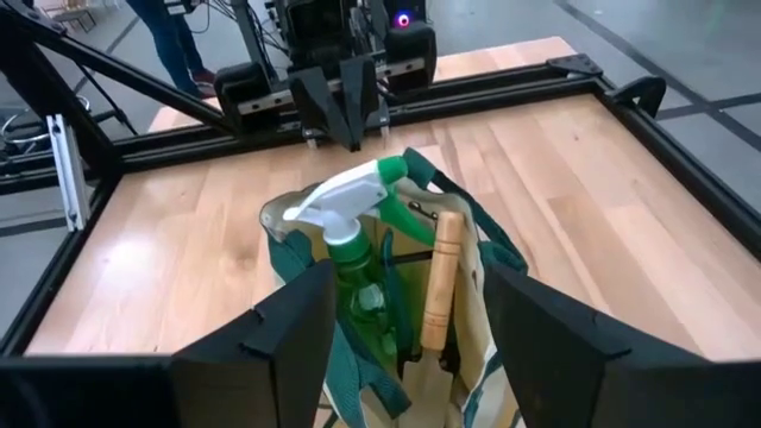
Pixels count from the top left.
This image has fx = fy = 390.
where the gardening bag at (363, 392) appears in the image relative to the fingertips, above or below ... below
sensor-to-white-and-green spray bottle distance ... 242mm
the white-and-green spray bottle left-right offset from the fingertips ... 26mm left
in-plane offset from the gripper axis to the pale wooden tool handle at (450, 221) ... 35mm right and 37mm down
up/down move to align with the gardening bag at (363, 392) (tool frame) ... 98mm down
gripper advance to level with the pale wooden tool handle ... 135mm
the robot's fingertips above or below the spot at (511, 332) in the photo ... above
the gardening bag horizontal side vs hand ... left
